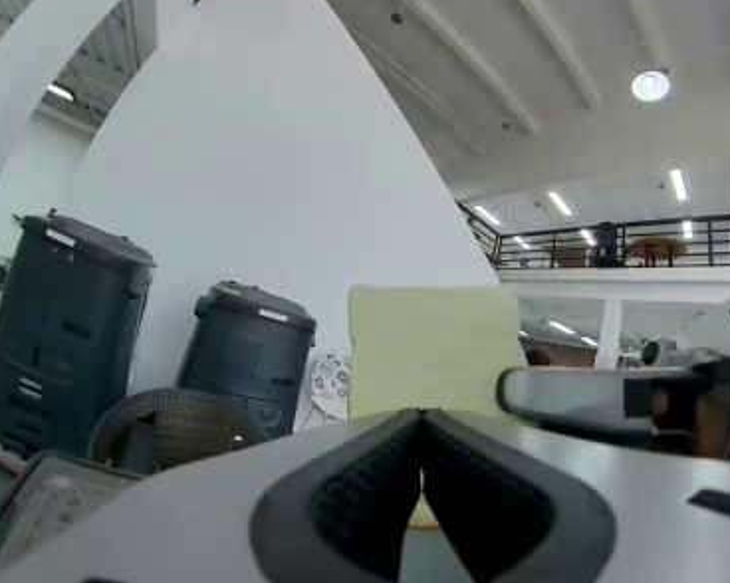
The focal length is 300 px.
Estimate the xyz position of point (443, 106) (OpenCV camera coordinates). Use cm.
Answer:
(167.6, -419.4, 584.3)

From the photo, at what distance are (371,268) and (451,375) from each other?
93.03 inches

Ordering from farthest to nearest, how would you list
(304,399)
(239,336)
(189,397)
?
(304,399) → (239,336) → (189,397)

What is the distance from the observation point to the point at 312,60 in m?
2.110

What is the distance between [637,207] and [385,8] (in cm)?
714.0

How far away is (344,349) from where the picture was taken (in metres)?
2.395

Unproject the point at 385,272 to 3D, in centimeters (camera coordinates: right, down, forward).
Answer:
(17.7, -16.2, 257.2)

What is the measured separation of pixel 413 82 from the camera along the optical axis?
5471 millimetres

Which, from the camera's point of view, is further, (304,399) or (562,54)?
(562,54)

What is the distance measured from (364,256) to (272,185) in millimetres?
905

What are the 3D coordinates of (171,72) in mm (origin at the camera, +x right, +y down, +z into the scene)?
(-1395, -1462, 1620)

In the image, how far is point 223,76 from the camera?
1.797 m

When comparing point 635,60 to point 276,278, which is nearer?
point 276,278

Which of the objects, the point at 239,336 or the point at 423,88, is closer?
the point at 239,336

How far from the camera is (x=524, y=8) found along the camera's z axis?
3.250 metres

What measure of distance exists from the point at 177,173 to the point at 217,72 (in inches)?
31.92

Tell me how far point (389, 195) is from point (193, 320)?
5.998ft

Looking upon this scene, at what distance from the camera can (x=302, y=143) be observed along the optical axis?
2.142 meters

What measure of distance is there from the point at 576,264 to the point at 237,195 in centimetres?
547.5

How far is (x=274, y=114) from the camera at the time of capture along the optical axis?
2013 millimetres

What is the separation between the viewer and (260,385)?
1.347m

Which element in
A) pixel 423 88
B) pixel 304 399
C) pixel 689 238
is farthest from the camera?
pixel 423 88

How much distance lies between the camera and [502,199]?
6930 millimetres
